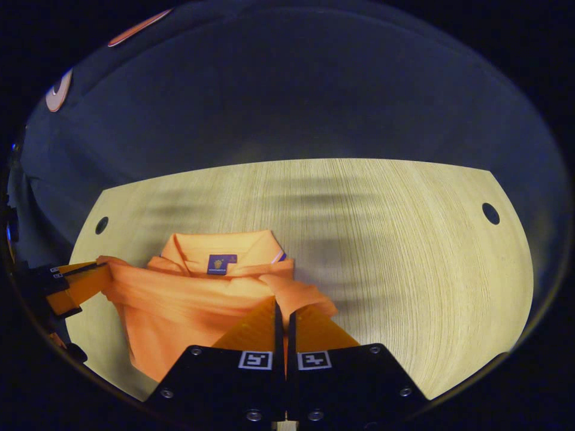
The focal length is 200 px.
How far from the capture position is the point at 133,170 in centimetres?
33.3

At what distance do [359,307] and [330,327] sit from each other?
0.125 m

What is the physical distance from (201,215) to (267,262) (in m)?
0.152

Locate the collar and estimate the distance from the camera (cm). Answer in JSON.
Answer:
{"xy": [220, 246], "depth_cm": 25.8}

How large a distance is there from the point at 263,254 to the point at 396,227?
0.660 ft

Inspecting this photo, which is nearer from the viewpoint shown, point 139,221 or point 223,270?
point 223,270

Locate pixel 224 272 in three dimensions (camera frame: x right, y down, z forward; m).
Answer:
(-0.085, 0.086, 0.238)

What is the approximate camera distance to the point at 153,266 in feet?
0.792

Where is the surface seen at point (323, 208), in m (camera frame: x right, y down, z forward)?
(0.054, -0.012, 0.287)

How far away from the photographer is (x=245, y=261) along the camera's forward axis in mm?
240

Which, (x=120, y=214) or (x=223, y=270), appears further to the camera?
(x=120, y=214)

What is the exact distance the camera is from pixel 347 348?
66 mm

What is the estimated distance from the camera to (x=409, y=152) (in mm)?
306

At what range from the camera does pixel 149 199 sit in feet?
1.120

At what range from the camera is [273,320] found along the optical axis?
0.107 m

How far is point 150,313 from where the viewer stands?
0.604ft

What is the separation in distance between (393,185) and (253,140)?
25.6 centimetres
